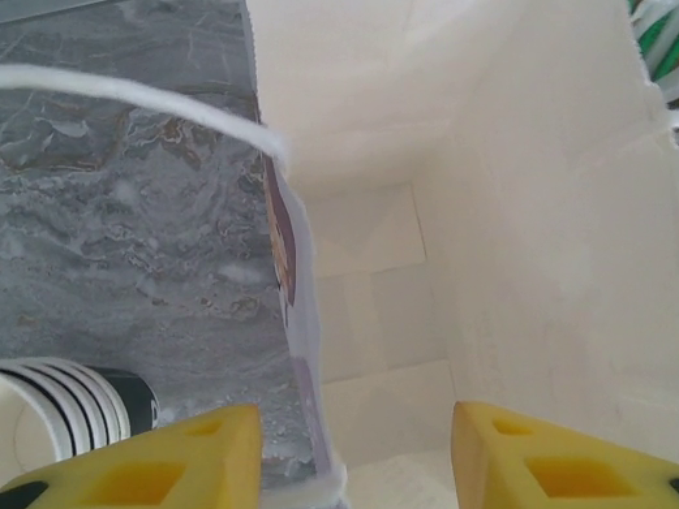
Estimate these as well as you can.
The camera is separated from the point at column 63, row 443 by 8.3 inches.
The point at column 469, row 454 is at a depth of 3.2 inches.
The point at column 134, row 164 and the point at column 469, row 454 sit about 15.1 inches from each other.
Comparing how far the point at column 150, row 296 and the point at column 124, row 452 are from the camera, the farther is the point at column 150, row 296.
By my estimate, the point at column 437, row 281 is 14.6 inches from the camera.
The photo places the point at column 248, row 155 at a depth of 16.1 inches.
